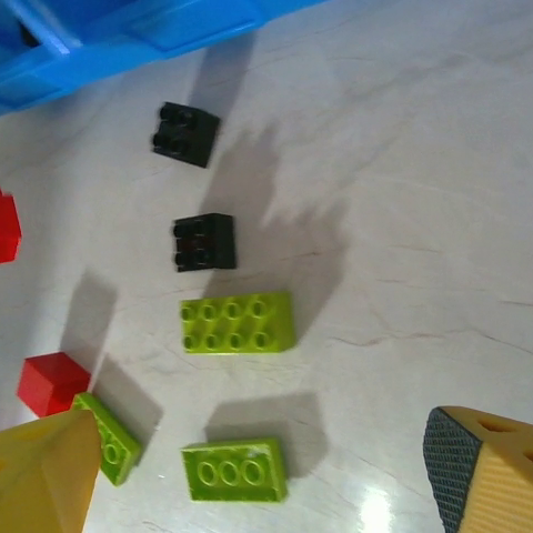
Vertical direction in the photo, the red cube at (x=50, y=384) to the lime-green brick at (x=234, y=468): down.
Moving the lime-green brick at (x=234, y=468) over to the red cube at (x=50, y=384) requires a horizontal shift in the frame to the left.
